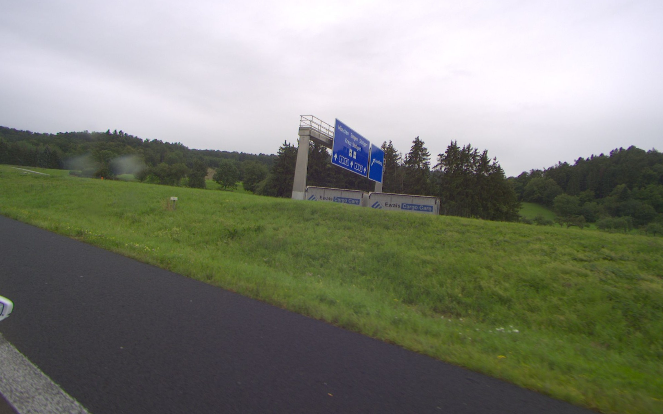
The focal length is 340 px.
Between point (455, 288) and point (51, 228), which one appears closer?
point (455, 288)

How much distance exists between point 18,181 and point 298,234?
95.6ft

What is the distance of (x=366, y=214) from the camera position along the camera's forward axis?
50.5ft

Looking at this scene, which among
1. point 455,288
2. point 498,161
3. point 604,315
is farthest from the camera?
point 498,161

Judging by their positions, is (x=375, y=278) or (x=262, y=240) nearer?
(x=375, y=278)

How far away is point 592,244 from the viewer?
1097 cm

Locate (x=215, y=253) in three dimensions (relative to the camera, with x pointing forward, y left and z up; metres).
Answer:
(10.12, 3.48, -1.06)

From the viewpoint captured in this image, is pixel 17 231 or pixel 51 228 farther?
pixel 51 228

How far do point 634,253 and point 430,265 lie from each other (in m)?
6.76

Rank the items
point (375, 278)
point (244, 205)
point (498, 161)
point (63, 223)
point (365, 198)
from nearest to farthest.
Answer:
point (375, 278), point (63, 223), point (244, 205), point (365, 198), point (498, 161)

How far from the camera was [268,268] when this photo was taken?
330 inches

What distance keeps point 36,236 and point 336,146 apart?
25.0 meters

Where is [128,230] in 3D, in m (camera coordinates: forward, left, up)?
(12.71, 7.63, -0.51)

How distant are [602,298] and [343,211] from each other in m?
10.7

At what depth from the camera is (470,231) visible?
13.1 metres

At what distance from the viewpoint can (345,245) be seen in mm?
10724

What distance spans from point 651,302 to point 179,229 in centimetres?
1328

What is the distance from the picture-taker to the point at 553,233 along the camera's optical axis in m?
12.8

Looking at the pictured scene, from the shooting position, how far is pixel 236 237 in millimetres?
11475

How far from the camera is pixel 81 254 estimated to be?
287 inches

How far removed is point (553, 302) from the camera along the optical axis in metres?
6.95

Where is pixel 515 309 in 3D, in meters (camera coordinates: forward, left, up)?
(6.99, -3.74, -1.84)

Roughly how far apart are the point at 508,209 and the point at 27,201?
83.5m
